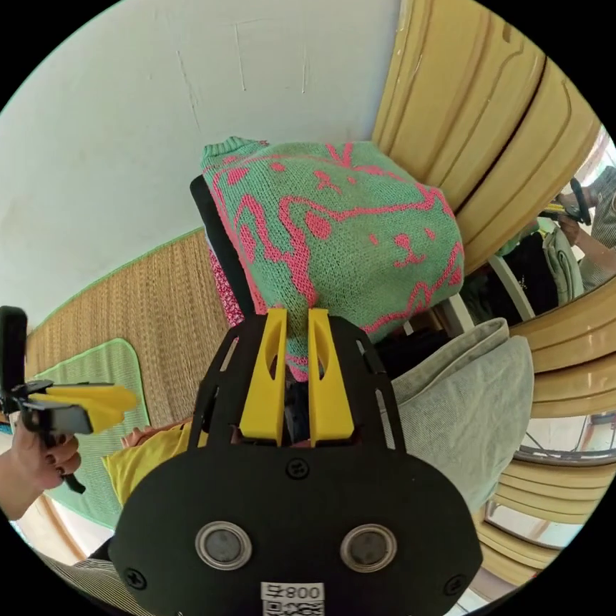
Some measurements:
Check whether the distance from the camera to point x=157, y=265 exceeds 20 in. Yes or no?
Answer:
Yes
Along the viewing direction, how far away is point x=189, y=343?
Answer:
Roughly 29.0 in
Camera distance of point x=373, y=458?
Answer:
Roughly 1.8 in
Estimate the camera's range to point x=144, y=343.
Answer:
Roughly 28.1 in
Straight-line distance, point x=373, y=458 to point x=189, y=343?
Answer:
Roughly 34.1 in
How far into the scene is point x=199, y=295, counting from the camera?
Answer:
Roughly 31.4 in
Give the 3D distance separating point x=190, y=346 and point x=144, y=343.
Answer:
Roughly 10.2 in
